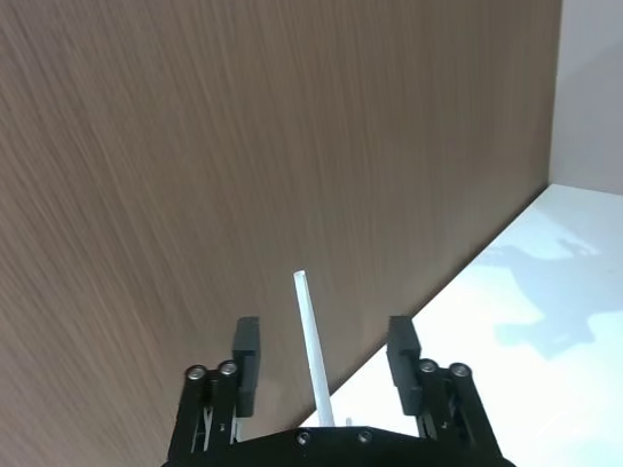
Prompt: depth from camera for the surface at column 396, row 46
[cm] Round it.
Response: 36 centimeters or so.

Prompt: Tell me how far into the scene the surface at column 288, row 354 sits, measured from the camera. [cm] Round it.
Response: Depth: 37 centimeters.

Prompt: The surface at column 490, row 327 — depth (cm)? Round it.
Response: Close to 45 centimeters.

Prompt: Let me know the depth of the surface at column 543, row 155. [cm] Round it.
Response: Looks like 63 centimeters.

Prompt: How far away does the surface at column 341, row 85 sit from the point where this was shot (cm)? Round it.
Response: Roughly 33 centimeters from the viewpoint.

